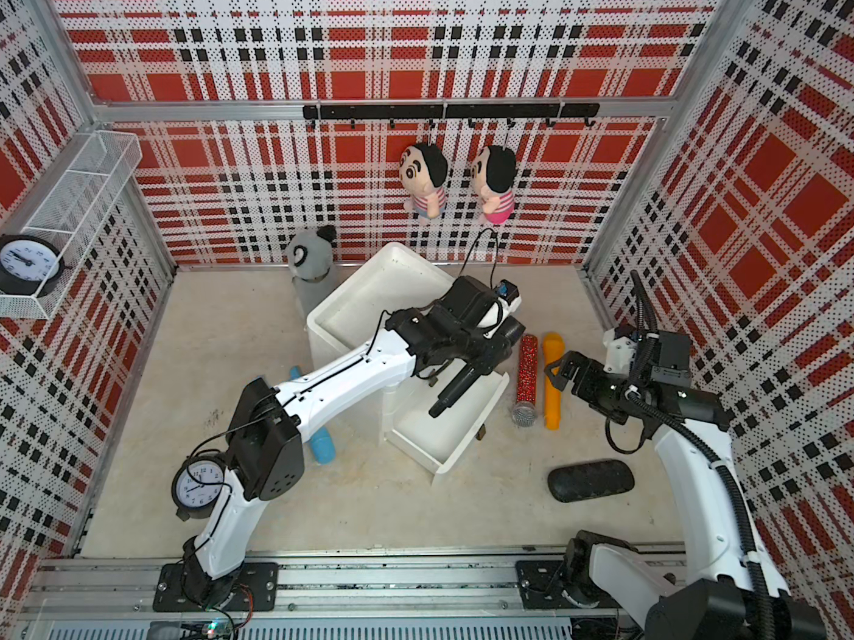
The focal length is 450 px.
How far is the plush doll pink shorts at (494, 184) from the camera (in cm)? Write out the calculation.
Actual span ≈ 16.5 cm
Edge pixels: (494, 145), (494, 222)
Span in the image = 222 - 145 = 77 px
Depth = focal length × actual span / span in the image = 450 × 16.5 / 77 = 96.4 cm
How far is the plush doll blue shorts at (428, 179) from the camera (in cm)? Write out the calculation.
Actual span ≈ 16.0 cm
Edge pixels: (413, 145), (443, 213)
Span in the image = √((443 - 413)² + (213 - 145)²) = 74 px
Depth = focal length × actual span / span in the image = 450 × 16.0 / 74 = 97.3 cm
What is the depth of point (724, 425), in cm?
50.9
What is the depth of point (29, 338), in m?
0.758
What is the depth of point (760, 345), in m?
0.751
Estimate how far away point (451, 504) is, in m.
0.848
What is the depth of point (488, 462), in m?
0.899
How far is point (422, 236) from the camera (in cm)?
124.4
